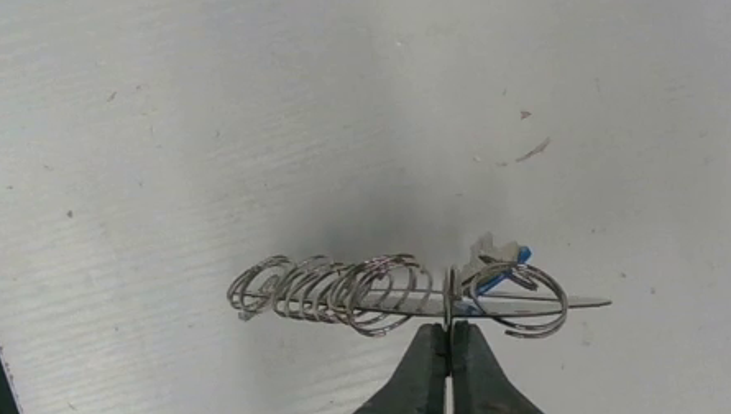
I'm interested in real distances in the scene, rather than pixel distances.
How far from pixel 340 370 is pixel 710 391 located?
17.6 cm

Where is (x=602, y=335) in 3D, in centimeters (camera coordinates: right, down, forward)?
(10.8, 5.9, 31.1)

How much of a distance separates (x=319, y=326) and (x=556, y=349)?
0.106 m

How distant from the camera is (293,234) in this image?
0.302 meters

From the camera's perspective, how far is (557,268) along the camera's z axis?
12.19 inches

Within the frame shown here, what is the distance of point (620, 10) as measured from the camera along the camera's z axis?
0.311 m

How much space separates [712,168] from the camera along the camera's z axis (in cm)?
31.5

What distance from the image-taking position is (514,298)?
29.9 cm

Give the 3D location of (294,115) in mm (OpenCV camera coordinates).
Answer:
(-28, -37, 302)

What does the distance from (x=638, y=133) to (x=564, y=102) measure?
3.8cm

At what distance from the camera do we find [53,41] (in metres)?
0.296

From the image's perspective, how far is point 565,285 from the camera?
0.310m

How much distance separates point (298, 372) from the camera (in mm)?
302

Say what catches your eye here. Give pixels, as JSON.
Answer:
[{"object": "keyring", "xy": [399, 293]}]

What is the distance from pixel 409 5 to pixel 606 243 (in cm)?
13.6
